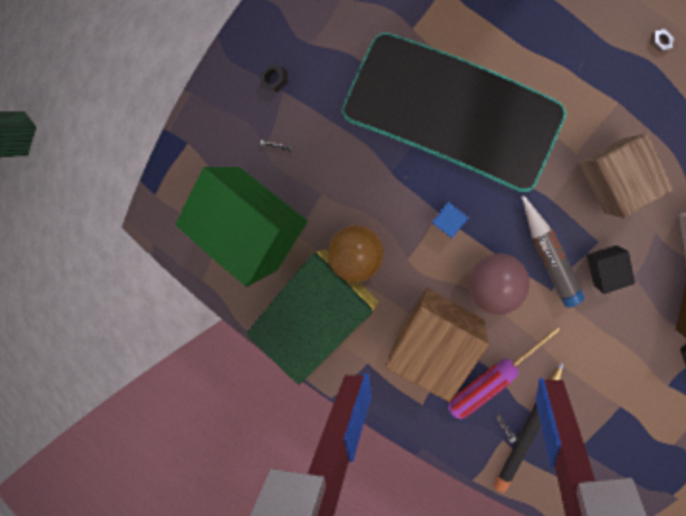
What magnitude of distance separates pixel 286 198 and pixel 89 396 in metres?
1.59

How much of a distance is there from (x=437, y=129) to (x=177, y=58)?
3.418ft

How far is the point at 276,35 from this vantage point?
0.30m

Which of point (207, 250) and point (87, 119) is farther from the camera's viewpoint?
point (87, 119)

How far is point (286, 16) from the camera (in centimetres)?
29.1

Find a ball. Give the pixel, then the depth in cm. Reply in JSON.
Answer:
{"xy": [499, 284], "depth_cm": 24.3}

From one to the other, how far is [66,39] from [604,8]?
1.67 meters

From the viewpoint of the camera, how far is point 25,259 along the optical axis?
53.87 inches

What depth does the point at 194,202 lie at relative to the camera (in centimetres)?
27.8

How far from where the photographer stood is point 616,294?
25.7 centimetres

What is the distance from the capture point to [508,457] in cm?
30.0

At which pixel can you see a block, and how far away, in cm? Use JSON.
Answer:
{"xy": [449, 219], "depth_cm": 26.8}

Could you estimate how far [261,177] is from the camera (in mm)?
320

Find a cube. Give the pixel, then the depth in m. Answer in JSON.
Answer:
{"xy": [437, 346], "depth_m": 0.252}

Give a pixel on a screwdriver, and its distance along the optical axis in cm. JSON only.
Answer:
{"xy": [489, 384], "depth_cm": 28.1}

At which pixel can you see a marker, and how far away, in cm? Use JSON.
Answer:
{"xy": [554, 258], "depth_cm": 25.2}

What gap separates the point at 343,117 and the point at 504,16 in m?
0.14

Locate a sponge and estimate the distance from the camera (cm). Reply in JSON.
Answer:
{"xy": [311, 317], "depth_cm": 30.1}

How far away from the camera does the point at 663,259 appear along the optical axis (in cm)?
24.1

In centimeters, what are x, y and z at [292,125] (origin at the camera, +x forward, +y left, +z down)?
(30.5, 4.3, -10.2)

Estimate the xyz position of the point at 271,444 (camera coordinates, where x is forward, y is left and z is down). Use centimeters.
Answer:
(68.0, 14.5, 32.9)
